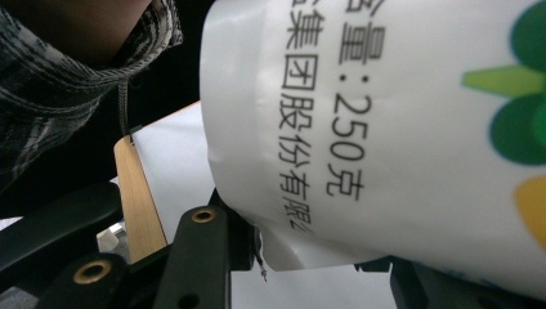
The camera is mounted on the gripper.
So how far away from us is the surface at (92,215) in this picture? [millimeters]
344 millimeters
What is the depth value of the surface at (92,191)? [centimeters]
38.1 centimeters
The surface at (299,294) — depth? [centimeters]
17.2 centimeters
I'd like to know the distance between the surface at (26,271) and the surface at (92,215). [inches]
3.2 inches
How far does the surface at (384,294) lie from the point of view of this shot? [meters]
0.161 meters
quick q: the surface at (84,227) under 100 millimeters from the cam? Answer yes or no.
no
